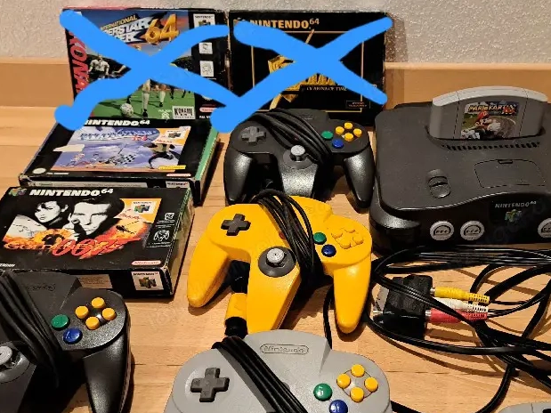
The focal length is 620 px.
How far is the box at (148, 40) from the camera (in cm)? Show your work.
Edges: (68, 61), (226, 61)
Actual size ~ 19.2 cm
Apparent size = 226 - 68 = 158 px
Depth = focal length * actual size / apparent size = 620 * 19.2 / 158 = 75.3 cm
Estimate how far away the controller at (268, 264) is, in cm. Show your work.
Edges: (189, 262), (372, 262)
Actual size ~ 15.9 cm
Apparent size = 372 - 189 = 183 px
Depth = focal length * actual size / apparent size = 620 * 15.9 / 183 = 53.9 cm
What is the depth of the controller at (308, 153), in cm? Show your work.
Edges: (224, 157), (375, 164)
Actual size ~ 16.0 cm
Apparent size = sqrt((375 - 224)**2 + (164 - 157)**2) = 151 px
Depth = focal length * actual size / apparent size = 620 * 16.0 / 151 = 65.7 cm
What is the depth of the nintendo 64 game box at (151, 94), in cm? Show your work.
Edges: (68, 62), (226, 62)
Actual size ~ 19.2 cm
Apparent size = 226 - 68 = 158 px
Depth = focal length * actual size / apparent size = 620 * 19.2 / 158 = 75.3 cm
